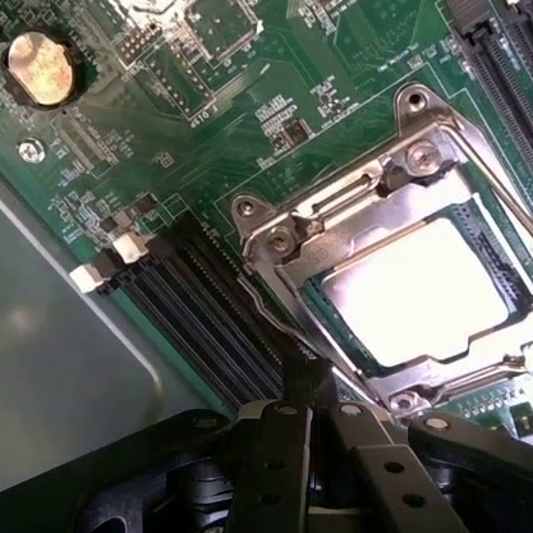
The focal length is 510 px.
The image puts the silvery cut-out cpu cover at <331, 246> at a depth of 6 in.
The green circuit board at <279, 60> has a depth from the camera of 5 in.
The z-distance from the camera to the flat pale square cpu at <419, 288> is 6 in.
